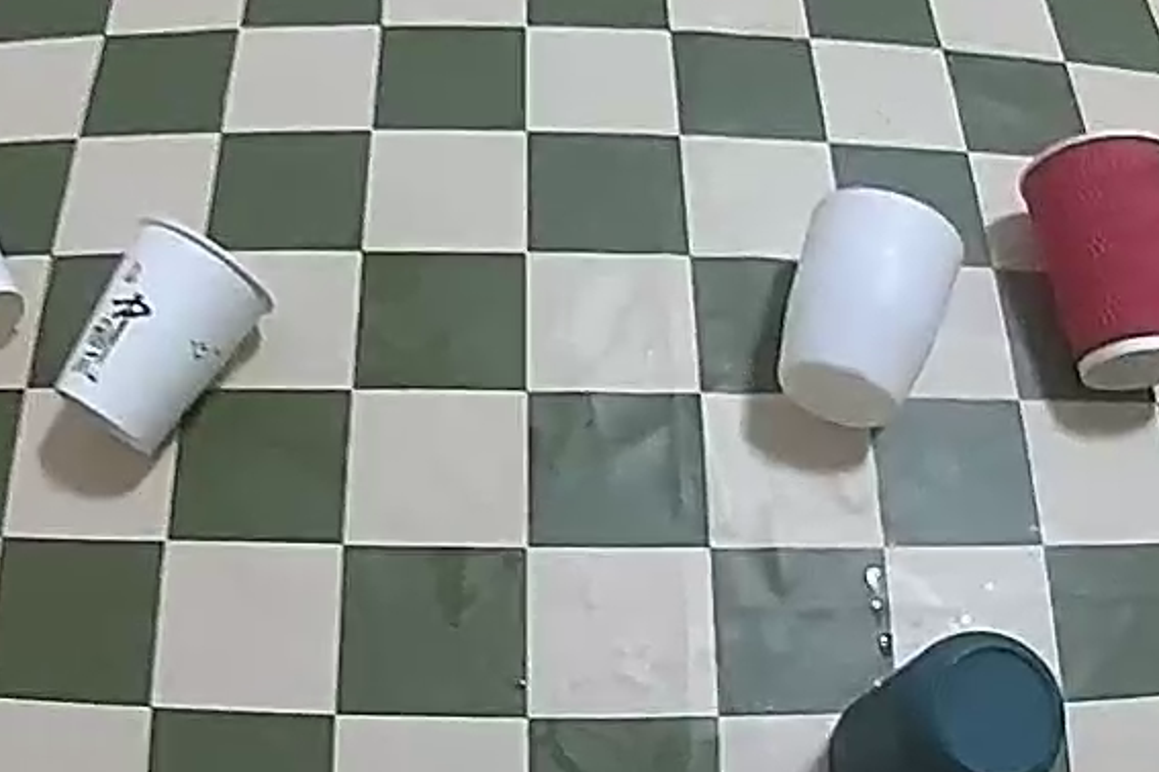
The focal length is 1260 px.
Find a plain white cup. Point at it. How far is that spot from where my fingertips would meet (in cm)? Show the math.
Where the fingertips would meet: pixel (537, 769), depth ~ 13.1 cm
Plain white cup: pixel (877, 266), depth ~ 53.2 cm
Forward = object depth - fingertip depth = 53.2 - 13.1 = 40.1 cm
Right of the fingertips ~ 14.8 cm
Down from the fingertips ~ -11.2 cm
Total distance = sqrt(forward**2 + right**2 + down**2) = sqrt(40.1**2 + 14.8**2 + (-11.2)**2) = 44.2 cm
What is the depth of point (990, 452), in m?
0.572
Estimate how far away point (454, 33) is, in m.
0.666
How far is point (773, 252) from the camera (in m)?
0.613
